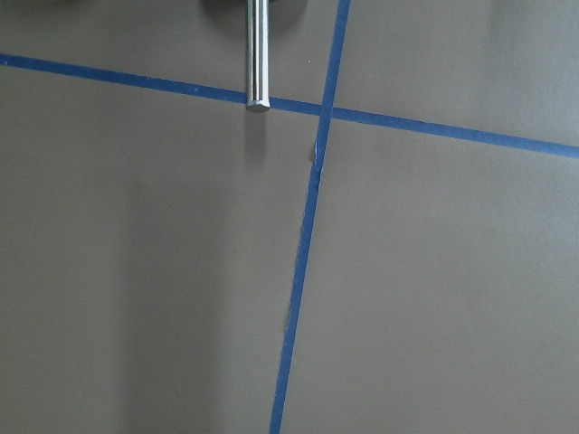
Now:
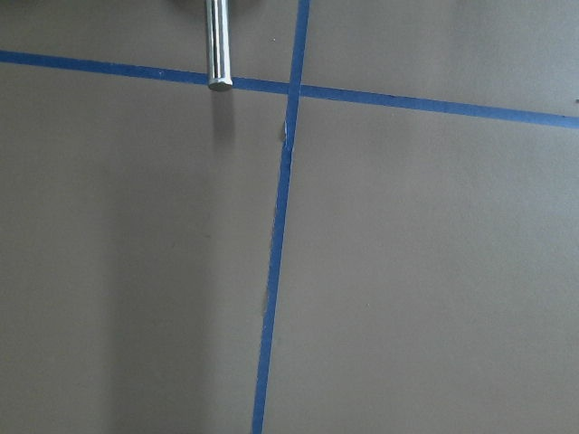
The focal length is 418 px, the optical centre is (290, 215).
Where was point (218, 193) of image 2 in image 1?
[246, 210]
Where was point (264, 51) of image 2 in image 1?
[299, 73]
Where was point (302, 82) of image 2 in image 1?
[334, 105]
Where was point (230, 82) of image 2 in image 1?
[267, 105]
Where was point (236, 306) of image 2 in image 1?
[258, 321]
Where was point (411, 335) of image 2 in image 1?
[429, 359]
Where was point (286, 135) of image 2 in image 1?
[316, 156]
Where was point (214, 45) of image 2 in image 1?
[254, 67]
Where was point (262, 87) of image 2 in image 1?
[295, 107]
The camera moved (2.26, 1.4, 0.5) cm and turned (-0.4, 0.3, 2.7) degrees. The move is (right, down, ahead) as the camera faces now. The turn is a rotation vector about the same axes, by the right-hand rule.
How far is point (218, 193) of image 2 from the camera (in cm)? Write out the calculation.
Match in image 1: (246, 210)
Lens distortion: small
Without the rotation = (246, 210) rotated by (0.4, -0.3, -2.7) degrees = (244, 209)
Disparity in x = 244 − 218 = 26 px
Pixels from centre = 244 − 290 = -46 px
Depth = (focal length × move right − pixels from centre × move ahead) ÷ disparity = (418 × 2.26 − (-46) × 0.5) ÷ 26 = (944.68 − (-23)) ÷ 26 = 967.68 ÷ 26 = 37.2 cm
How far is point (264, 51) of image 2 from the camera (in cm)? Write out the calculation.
Match in image 1: (299, 73)
Lens distortion: small
Without the rotation = (299, 73) rotated by (0.4, -0.3, -2.7) degrees = (290, 70)
Disparity in x = 290 − 264 = 26 px
Pixels from centre = 290 − 290 = 0 px
Depth = (focal length × move right − pixels from centre × move ahead) ÷ disparity = (418 × 2.26 − 0 × 0.5) ÷ 26 = (944.68 − 0) ÷ 26 = 944.68 ÷ 26 = 36.3 cm
